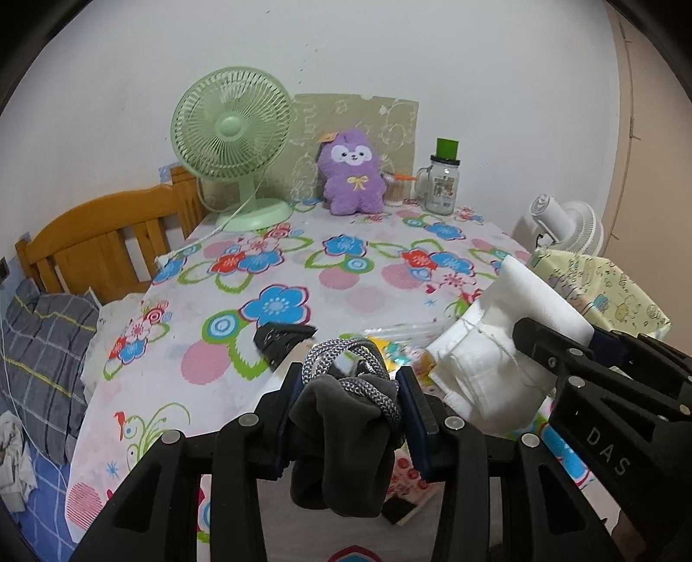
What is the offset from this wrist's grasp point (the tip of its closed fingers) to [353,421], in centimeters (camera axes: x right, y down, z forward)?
(0.2, 0.4, -4.9)

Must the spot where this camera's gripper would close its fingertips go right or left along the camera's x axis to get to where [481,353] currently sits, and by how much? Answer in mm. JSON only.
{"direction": "right", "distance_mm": 71}

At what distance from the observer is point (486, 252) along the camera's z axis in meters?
0.439

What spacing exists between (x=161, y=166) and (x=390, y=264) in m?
0.628

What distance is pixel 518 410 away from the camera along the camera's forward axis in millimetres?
118

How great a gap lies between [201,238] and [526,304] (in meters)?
0.527

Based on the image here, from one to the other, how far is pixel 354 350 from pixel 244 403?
14.4cm

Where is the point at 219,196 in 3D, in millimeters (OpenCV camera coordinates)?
(-337, -275, 596)

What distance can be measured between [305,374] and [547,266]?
0.811 ft

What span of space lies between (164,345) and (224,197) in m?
0.494

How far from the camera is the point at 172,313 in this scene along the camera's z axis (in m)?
0.285

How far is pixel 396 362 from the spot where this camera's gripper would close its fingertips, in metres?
0.084

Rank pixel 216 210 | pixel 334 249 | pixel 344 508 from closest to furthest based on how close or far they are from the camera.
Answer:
pixel 344 508 → pixel 334 249 → pixel 216 210

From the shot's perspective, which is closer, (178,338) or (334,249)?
(178,338)

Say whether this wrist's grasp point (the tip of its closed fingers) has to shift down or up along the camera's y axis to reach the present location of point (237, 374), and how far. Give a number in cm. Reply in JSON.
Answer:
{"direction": "down", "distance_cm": 3.2}

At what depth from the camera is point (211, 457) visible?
6.3cm

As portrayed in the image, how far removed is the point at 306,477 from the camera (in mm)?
79

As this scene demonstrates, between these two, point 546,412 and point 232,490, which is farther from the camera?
point 546,412

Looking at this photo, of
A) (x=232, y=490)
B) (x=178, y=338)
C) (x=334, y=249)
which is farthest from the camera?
(x=334, y=249)

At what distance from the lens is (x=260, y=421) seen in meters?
0.075

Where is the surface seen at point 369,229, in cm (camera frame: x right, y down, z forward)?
(3.9, -13.6, 48.8)

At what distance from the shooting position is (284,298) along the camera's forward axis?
31.5 centimetres

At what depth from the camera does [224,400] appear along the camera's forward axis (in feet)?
0.660

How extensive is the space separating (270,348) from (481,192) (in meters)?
0.785

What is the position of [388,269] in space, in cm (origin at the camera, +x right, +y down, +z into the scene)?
(5.6, -4.6, 37.4)

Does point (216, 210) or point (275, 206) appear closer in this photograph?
point (275, 206)

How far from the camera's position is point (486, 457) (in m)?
0.057
